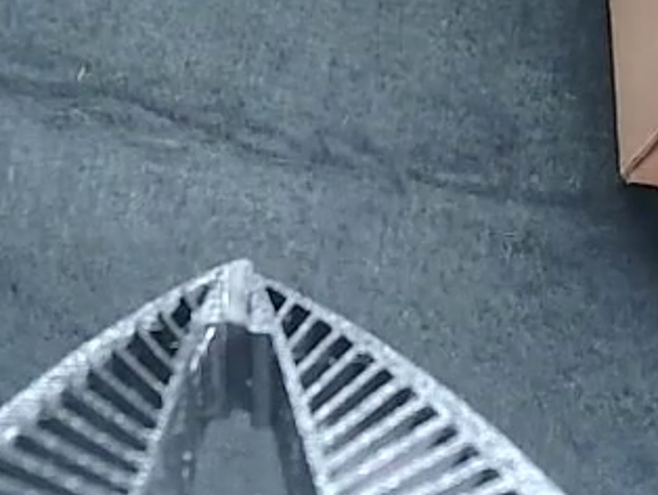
Estimate depth: pixel (x=254, y=353). I need it in millimetres. Number only.

120

i need the depth for pixel (x=177, y=422)
I need it in millimetres. Number only.

104

What's the camera's distance to pixel (x=89, y=170) in millimetres? Number only.

195

farther from camera: pixel (x=313, y=454) or pixel (x=70, y=55)?

pixel (x=70, y=55)

How far is pixel (x=168, y=493) to pixel (x=177, y=422) in millimetres? Number only.

7

Pixel (x=168, y=493) is how far from the camera in millimetres? Number only.

101

